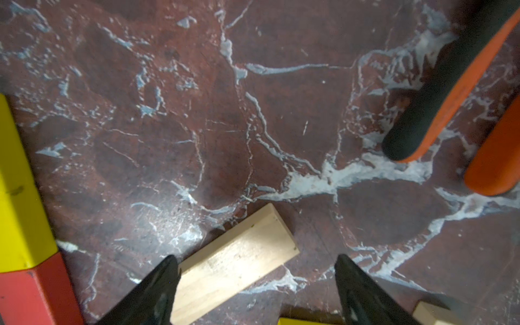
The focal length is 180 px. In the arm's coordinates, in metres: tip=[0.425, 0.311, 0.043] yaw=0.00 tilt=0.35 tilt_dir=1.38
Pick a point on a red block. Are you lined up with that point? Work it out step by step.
Red block: at (55, 305)
Spot straight below the gripper: (255, 250)
Offset right in the picture: about -0.121 m
Offset up in the picture: about -0.034 m
Picture right, in the arm's axes = (cos(yaw), sin(yaw)) = (cos(0.00), sin(0.00)) = (1.000, 0.000)
Picture up, in the arm's axes = (-sin(yaw), cos(yaw)) = (0.000, 1.000)
Move = offset right * picture right + offset up * picture up = -0.121 * (1.000, 0.000) + (-0.034) * (0.000, 1.000) = (-0.121, -0.034) m
New position = tip + move = (0.425, 0.311) + (-0.121, -0.034) = (0.304, 0.277) m
Distance to move = sqrt((-0.121)^2 + (-0.034)^2) = 0.126 m
Lined up (within 0.02 m)? 0.126 >= 0.02, so no
